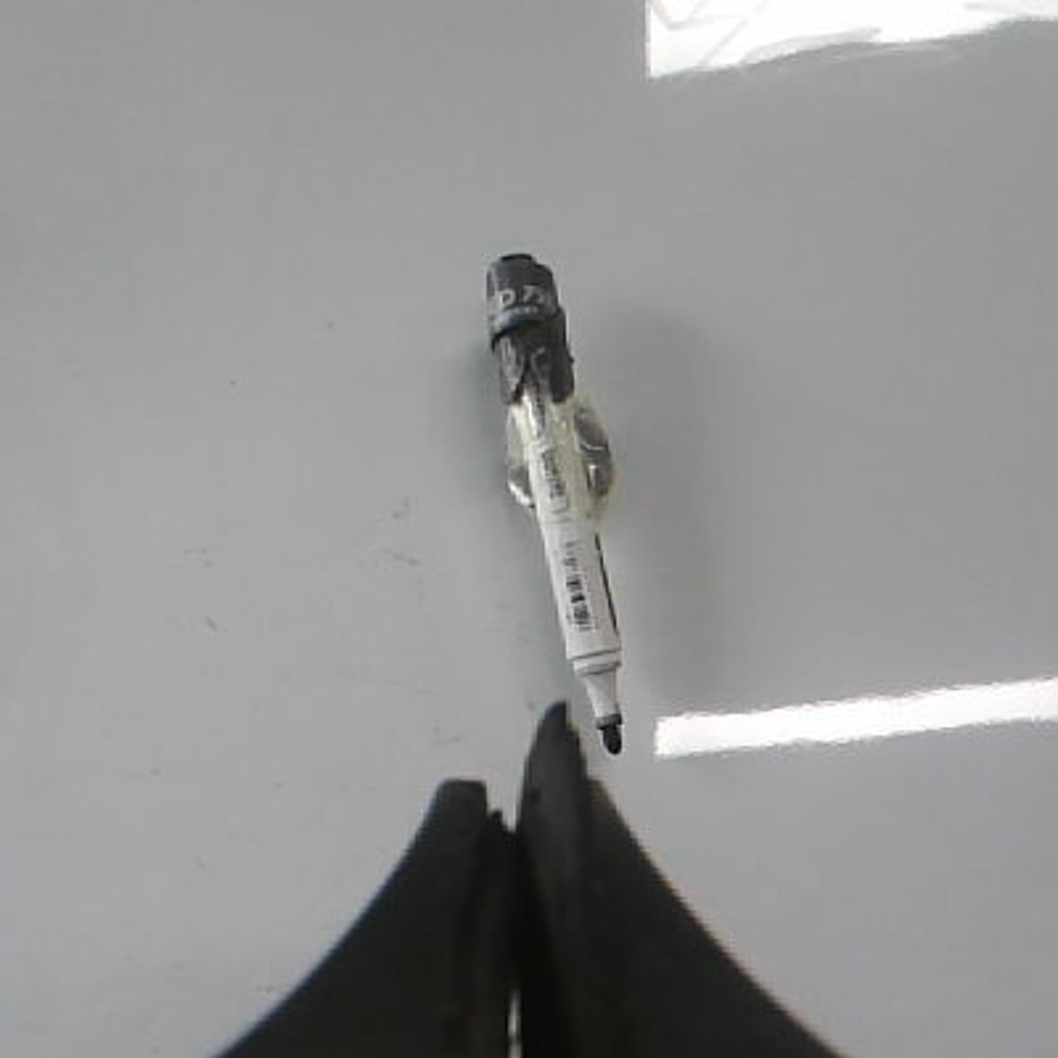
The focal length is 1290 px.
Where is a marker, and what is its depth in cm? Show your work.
Location: (556, 437)
Edges: (533, 257), (590, 706)
Apparent span = √((590 - 533)² + (706 - 257)²) = 453 px
True span ≈ 11.8 cm
Distance from the camera = focal length · true span / apparent span = 1290 · 11.8 / 453 = 33.6 cm
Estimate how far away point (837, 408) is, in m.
0.371
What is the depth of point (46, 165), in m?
0.396
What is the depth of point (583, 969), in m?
0.089
